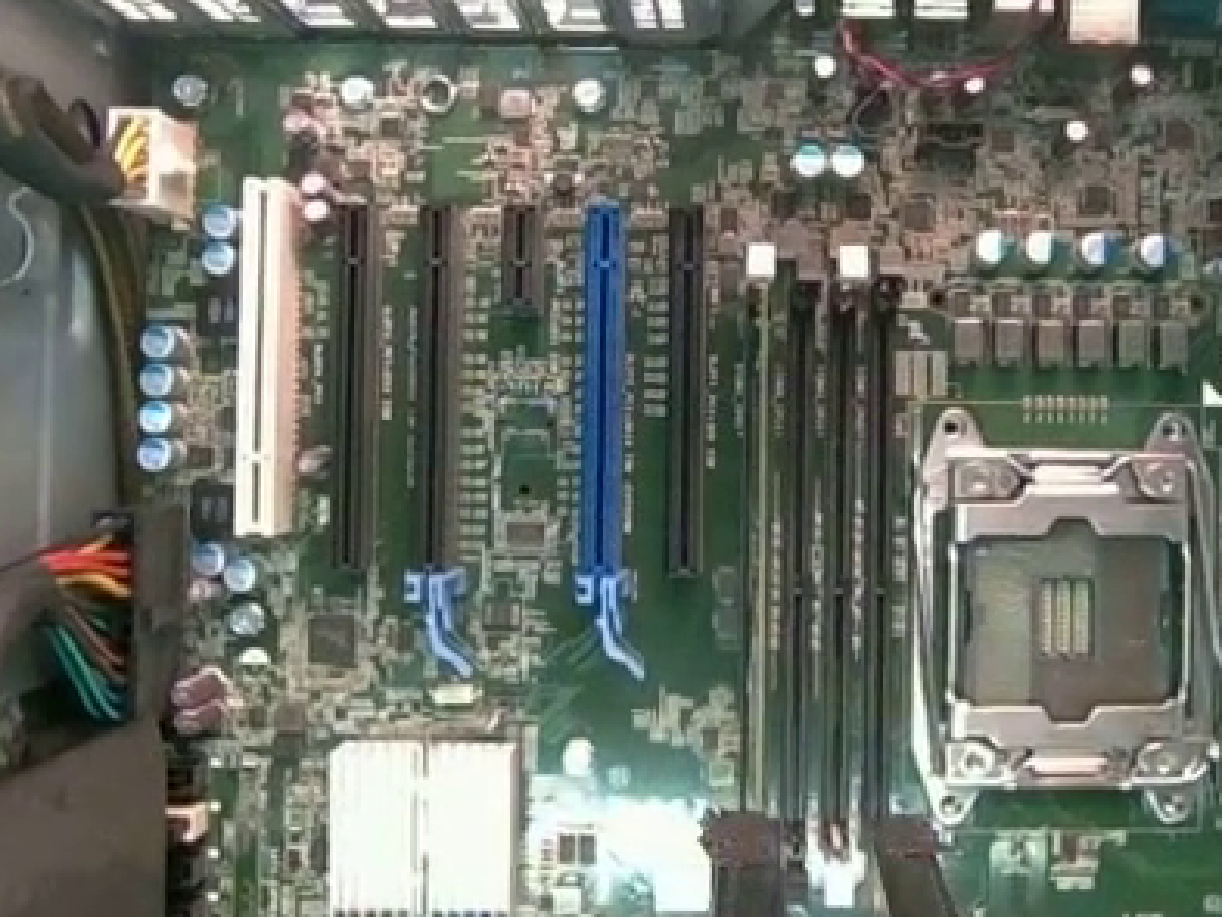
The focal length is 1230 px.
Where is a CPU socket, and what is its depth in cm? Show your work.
Location: (1068, 648)
Edges: (1071, 449), (1071, 787)
Apparent span = 787 - 449 = 338 px
Physical span ≈ 8.5 cm
Distance from the camera = focal length · physical span / apparent span = 1230 · 8.5 / 338 = 30.9 cm
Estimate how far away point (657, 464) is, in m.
0.310
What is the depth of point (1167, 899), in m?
0.310
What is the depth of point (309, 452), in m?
0.300
